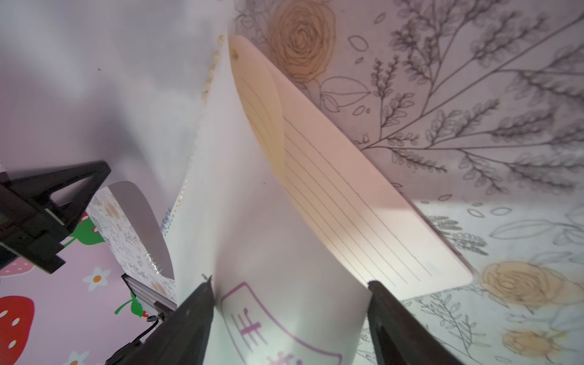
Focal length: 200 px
Depth to the surface at 65,331, please. Answer in centimeters. Answer: 57.9 cm
Which lies at the greater depth: the surface at 447,159 or the surface at 171,305? Answer: the surface at 171,305
Give the 3D distance separating the surface at 174,330 and the surface at 65,331. Answer in centimeters. Answer: 86.1 cm
